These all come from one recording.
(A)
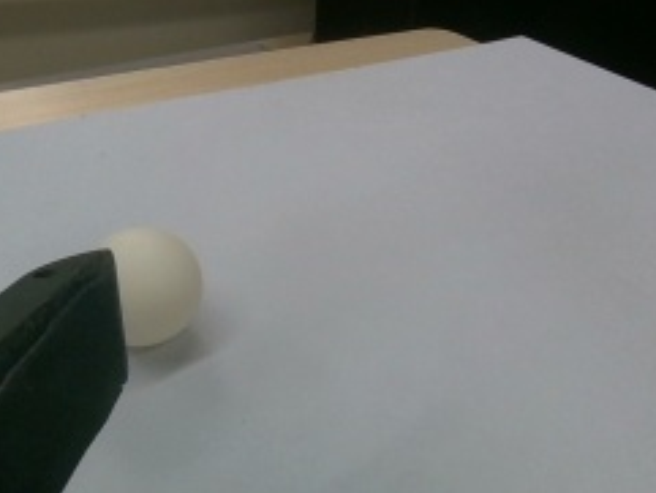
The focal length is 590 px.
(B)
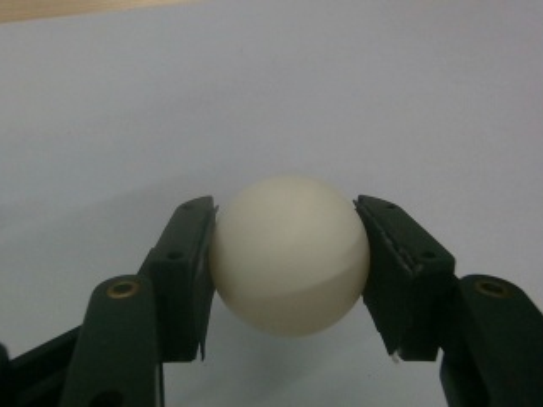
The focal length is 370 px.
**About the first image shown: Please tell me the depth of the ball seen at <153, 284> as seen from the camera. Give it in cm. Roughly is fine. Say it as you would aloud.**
nineteen centimetres

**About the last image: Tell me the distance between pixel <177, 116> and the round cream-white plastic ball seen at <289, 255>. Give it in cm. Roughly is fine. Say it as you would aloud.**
thirteen centimetres

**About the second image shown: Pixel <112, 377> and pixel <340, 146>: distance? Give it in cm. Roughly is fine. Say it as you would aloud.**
sixteen centimetres

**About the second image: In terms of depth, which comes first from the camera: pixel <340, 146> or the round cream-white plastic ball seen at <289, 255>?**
the round cream-white plastic ball seen at <289, 255>

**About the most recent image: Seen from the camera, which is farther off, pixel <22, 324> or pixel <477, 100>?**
pixel <477, 100>

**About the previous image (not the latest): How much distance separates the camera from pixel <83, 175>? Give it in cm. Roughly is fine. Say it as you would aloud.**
twenty-nine centimetres

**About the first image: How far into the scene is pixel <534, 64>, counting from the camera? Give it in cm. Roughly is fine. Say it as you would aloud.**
forty-eight centimetres

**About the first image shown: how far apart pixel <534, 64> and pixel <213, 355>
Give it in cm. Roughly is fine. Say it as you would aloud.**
thirty-nine centimetres

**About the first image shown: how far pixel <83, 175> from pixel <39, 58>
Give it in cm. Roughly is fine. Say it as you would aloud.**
one hundred twenty-seven centimetres

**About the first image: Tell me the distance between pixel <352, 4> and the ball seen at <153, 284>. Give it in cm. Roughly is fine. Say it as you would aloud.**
one hundred twenty-seven centimetres

